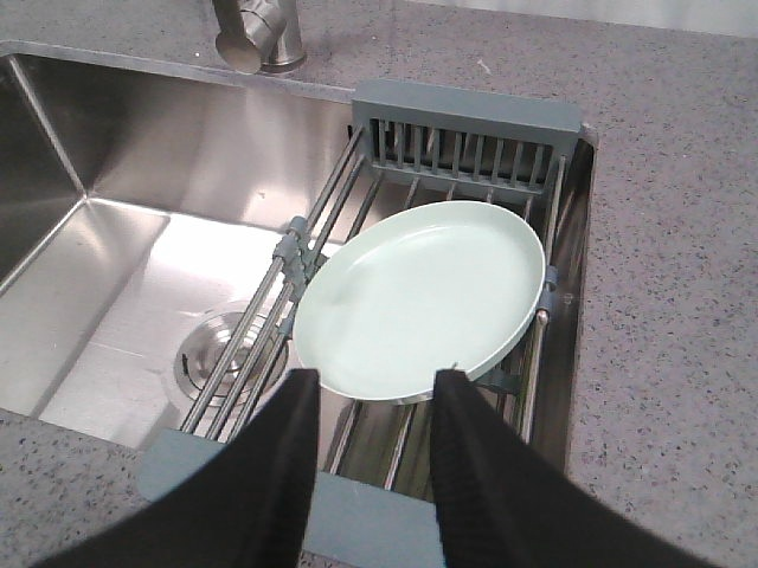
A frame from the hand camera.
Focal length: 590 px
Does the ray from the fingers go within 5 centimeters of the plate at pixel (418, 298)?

no

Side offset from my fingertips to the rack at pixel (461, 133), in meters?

0.075 meters right

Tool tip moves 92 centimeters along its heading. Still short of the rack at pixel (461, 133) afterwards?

no

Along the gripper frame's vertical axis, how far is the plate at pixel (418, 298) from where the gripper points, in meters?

0.098 meters down

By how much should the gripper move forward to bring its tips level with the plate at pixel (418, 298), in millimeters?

270 millimeters

